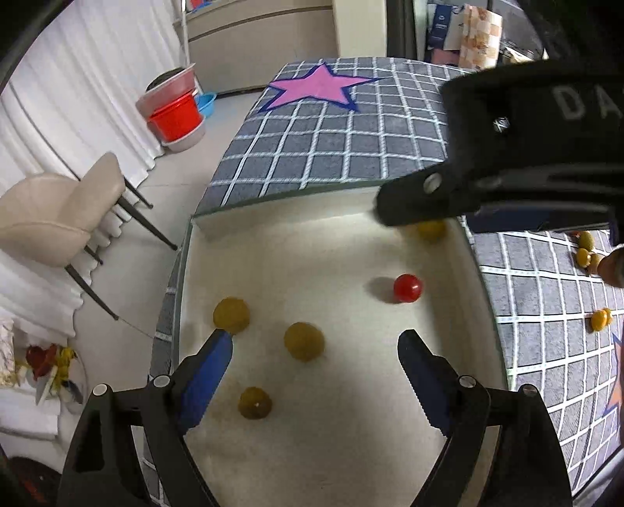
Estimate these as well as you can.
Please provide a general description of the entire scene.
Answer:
A dark gripper reaches over a shallow, pale-lined tray holding several round, yellowish-brown items and one small red one. The tray rests on a table with a grey and white checked covering, and more small round items lie on the table to the right. A beige chair, white curtains and stacked plastic tubs are visible on the left.
How far does the yellow-green fruit at pixel (303, 341) lie from the point of view of this shot? Measure in centimeters.
Answer:
14.0
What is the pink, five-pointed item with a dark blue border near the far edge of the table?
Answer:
A star-shaped decoration
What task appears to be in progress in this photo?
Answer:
Picking up or sorting small, round, fruit-like items
What's the front-to-back distance from the cream-lined tray at pixel (465, 250) to pixel (243, 66), relative to the camera? Measure in centimeters.
Answer:
109.7
